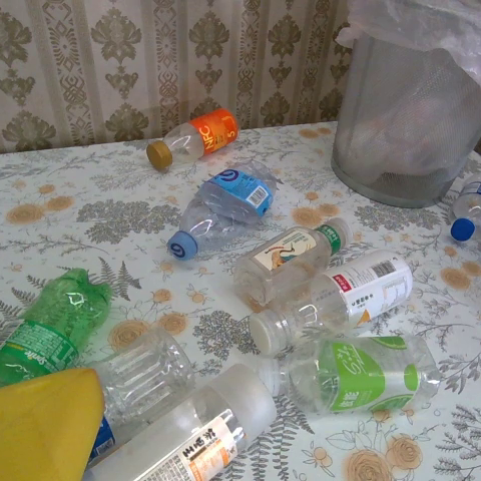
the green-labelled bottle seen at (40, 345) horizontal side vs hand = left
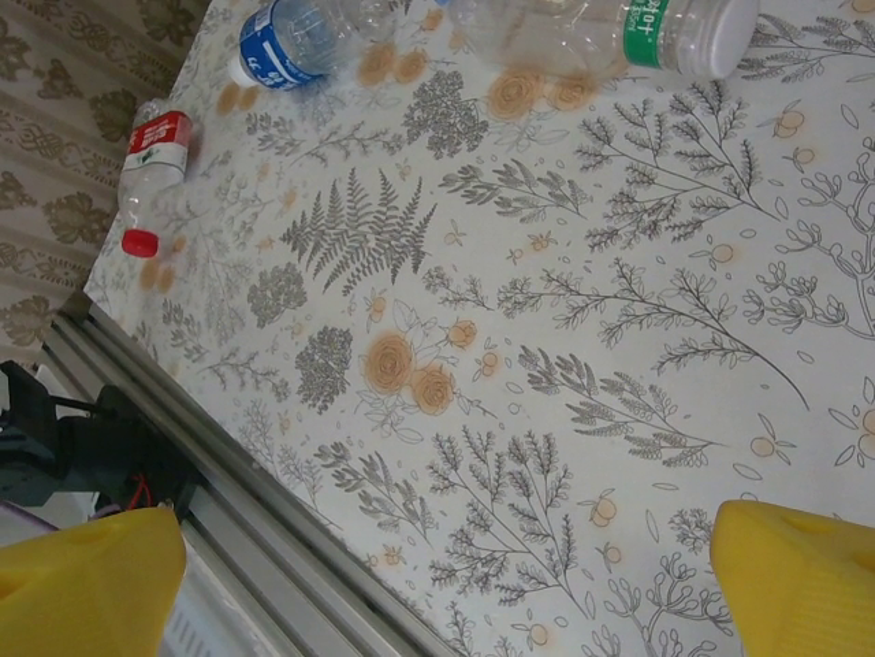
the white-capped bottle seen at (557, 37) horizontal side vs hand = right
